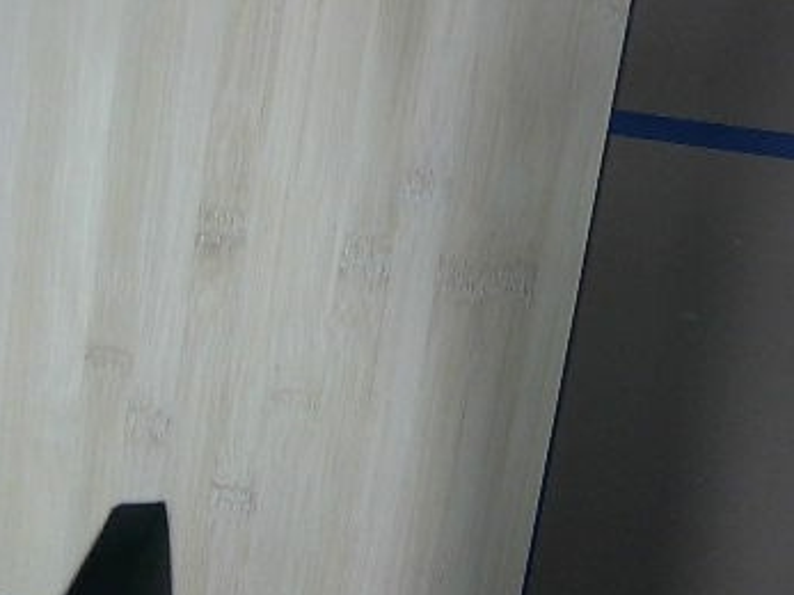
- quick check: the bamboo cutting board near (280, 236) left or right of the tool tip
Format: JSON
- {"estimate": "left"}
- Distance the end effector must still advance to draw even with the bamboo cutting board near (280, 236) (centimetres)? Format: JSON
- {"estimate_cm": 25}
